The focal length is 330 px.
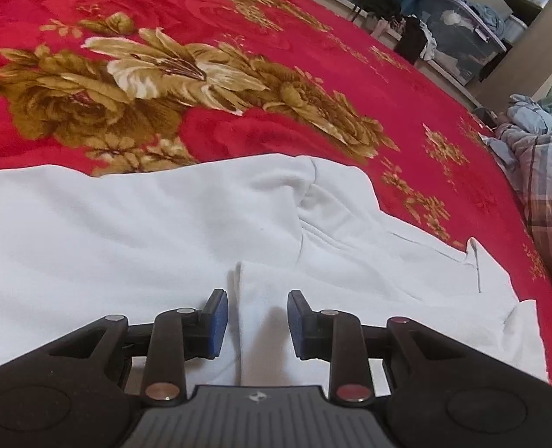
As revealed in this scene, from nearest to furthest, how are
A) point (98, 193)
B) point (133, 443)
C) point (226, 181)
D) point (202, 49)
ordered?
1. point (133, 443)
2. point (98, 193)
3. point (226, 181)
4. point (202, 49)

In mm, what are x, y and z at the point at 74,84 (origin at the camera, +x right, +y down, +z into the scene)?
(-176, -123, 227)

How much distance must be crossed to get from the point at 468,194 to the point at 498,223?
12.9 cm

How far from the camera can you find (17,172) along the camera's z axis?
15.1 cm

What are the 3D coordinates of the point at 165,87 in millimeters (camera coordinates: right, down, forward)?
(-109, -136, 291)

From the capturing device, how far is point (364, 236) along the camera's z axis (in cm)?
26.6

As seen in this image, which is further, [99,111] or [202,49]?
[202,49]

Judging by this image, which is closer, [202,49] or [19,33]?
[19,33]

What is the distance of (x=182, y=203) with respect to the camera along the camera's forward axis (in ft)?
0.673

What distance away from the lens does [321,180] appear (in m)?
0.256

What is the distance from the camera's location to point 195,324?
100 mm

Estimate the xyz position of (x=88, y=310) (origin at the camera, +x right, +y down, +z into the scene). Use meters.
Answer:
(-0.092, 0.043, 0.138)

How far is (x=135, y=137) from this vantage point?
230mm

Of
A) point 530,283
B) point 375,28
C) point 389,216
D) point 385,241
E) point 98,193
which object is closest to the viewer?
point 98,193

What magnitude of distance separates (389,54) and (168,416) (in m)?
1.433

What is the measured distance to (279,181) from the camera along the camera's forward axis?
0.235m

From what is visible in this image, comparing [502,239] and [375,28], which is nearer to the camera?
[502,239]

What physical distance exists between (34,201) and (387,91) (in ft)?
2.497

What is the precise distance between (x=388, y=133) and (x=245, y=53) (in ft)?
0.880

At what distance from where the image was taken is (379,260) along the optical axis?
0.260 meters

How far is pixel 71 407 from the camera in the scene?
4.7cm

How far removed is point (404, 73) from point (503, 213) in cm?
64.8
